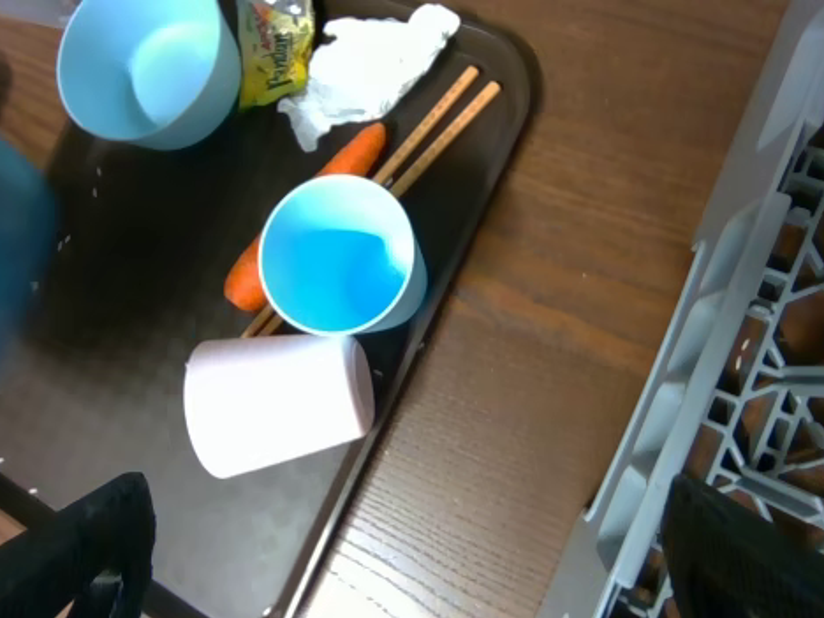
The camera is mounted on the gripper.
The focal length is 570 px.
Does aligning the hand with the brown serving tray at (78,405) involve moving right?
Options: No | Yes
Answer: No
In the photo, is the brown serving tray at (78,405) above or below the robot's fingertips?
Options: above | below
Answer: above
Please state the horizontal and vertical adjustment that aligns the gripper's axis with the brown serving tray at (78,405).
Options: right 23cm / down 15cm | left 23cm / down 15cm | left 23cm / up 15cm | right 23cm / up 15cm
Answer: left 23cm / down 15cm
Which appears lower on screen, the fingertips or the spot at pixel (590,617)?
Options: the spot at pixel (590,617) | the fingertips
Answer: the spot at pixel (590,617)
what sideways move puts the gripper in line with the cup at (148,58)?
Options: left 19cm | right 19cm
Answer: left 19cm
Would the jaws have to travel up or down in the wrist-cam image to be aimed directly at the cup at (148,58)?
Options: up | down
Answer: up
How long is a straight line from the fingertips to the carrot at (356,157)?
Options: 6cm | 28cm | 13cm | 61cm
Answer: 28cm
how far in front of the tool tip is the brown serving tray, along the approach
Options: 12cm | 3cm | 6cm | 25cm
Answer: 25cm
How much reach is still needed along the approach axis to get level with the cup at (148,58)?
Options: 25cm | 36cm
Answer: 36cm
